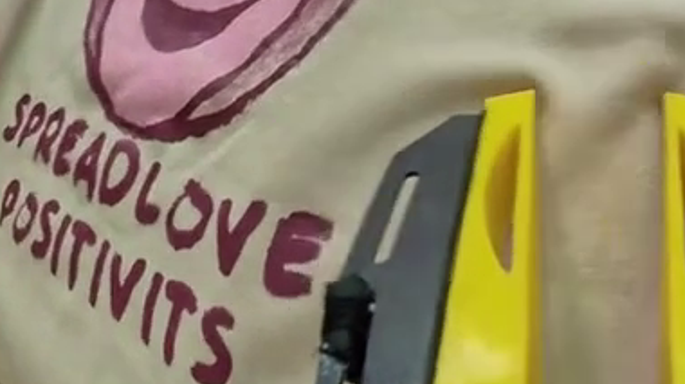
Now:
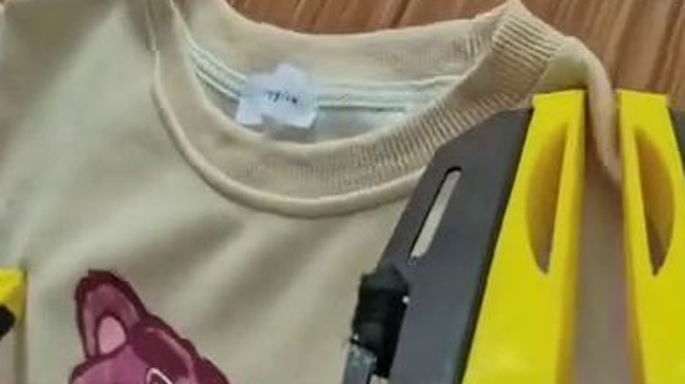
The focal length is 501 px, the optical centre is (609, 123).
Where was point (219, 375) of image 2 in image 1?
out of view
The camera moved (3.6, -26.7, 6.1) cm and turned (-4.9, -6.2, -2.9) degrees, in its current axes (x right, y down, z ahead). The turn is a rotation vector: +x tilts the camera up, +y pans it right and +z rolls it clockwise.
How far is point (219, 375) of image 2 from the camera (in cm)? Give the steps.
In image 1: out of view, so can't triangulate
Estimated depth ≈ 14.1 cm
